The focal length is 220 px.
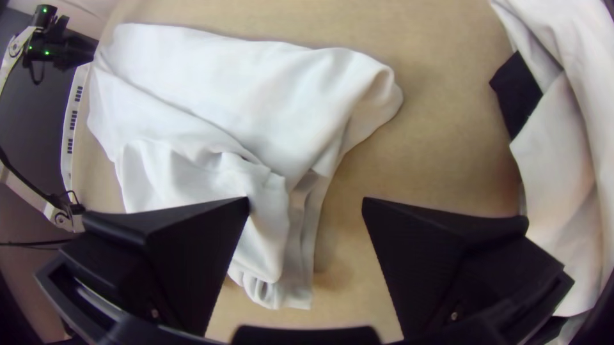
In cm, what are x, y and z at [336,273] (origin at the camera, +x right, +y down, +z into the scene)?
(2.2, 9.9, 15.0)

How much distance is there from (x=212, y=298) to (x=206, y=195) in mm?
60

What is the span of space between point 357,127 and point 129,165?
0.192 meters

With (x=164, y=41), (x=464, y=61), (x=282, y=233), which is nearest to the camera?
(x=282, y=233)

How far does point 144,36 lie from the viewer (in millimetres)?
252

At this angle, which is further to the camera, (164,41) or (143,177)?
(164,41)

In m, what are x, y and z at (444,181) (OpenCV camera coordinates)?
(0.096, 0.025, 0.132)

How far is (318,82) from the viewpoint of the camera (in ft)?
0.388

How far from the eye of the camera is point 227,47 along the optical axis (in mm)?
151

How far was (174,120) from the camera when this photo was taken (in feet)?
0.507

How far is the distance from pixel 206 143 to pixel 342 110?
8.3 centimetres

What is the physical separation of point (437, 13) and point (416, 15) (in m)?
0.021

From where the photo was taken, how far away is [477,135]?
125mm

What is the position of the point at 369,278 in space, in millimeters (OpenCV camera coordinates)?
(47, 101, 141)

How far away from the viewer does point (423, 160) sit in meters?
0.138

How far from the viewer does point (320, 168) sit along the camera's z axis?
0.133 metres

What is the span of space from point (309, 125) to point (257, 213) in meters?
0.055

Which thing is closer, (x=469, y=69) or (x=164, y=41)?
(x=469, y=69)

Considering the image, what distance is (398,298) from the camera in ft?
0.229

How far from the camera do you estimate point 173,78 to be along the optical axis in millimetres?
177

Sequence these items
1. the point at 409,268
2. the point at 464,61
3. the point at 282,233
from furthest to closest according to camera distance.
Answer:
the point at 464,61 > the point at 282,233 > the point at 409,268

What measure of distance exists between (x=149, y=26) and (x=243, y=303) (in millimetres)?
413

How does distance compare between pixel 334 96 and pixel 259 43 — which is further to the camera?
pixel 259 43
